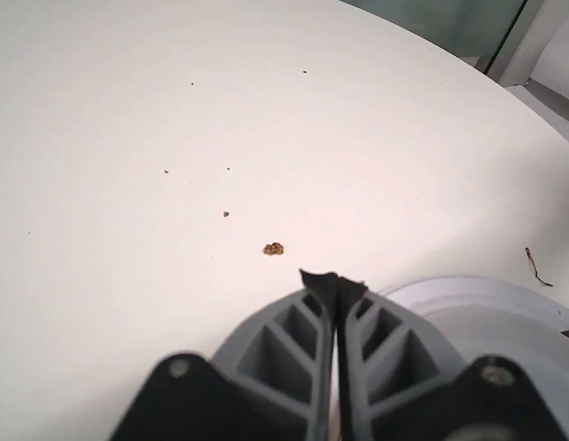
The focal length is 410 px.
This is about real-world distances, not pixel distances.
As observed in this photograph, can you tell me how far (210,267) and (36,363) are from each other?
100 millimetres

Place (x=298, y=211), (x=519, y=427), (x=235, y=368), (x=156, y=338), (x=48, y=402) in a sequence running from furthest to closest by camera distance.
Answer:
(x=298, y=211), (x=156, y=338), (x=48, y=402), (x=235, y=368), (x=519, y=427)

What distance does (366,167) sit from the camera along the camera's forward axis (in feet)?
1.165

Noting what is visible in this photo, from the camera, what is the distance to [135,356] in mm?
202

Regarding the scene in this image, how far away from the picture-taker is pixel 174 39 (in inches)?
17.07

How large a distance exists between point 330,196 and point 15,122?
236mm

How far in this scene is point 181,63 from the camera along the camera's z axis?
0.400m

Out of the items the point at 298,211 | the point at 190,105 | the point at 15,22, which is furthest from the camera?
the point at 15,22

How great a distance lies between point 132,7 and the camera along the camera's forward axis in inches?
18.26

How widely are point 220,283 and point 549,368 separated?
212 millimetres

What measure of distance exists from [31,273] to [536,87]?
194.8 cm

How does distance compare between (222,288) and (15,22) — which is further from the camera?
(15,22)

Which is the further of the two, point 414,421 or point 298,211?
point 298,211

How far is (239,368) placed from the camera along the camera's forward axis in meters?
0.086

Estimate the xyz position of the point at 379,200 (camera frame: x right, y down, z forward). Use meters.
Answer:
(0.077, -0.015, 0.327)

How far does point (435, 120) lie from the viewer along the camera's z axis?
0.460 meters

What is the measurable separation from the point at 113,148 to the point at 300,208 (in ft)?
0.460

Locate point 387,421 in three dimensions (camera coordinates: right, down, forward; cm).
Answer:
(1.8, 3.5, 7.1)

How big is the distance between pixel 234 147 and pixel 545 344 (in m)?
0.265

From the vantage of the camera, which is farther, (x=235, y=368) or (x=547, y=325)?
(x=547, y=325)

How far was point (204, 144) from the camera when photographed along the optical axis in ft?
1.061

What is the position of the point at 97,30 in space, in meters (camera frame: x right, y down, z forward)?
(-0.196, -0.191, 0.406)

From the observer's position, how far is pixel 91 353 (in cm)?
19.7
